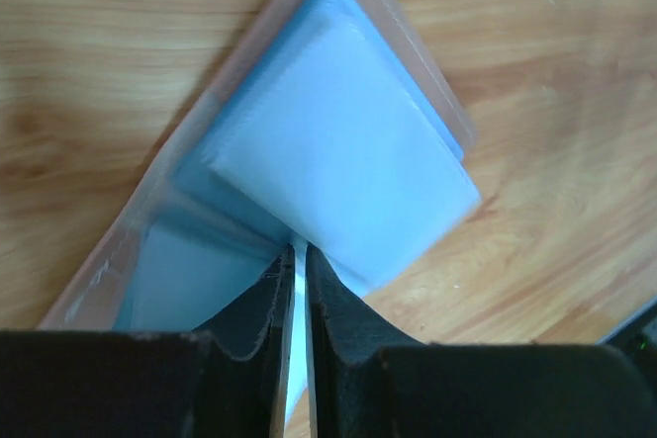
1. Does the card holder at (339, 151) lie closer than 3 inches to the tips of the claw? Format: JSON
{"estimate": true}
